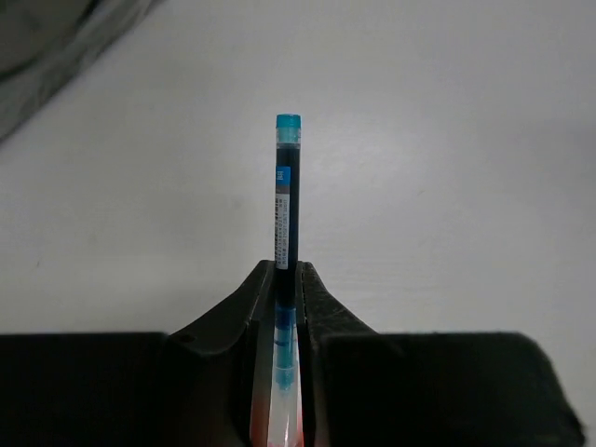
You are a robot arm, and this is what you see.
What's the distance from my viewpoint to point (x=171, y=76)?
Point (x=171, y=76) sits about 228 mm away.
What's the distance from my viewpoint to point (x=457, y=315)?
Point (x=457, y=315) sits about 271 mm away.
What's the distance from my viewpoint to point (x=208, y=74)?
Point (x=208, y=74) sits about 233 mm away.
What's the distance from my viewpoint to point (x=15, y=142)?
Point (x=15, y=142) sits about 211 mm away.
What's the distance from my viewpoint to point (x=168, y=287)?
Point (x=168, y=287) sits about 229 mm away.
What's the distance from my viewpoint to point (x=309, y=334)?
Point (x=309, y=334) sits about 76 mm away.
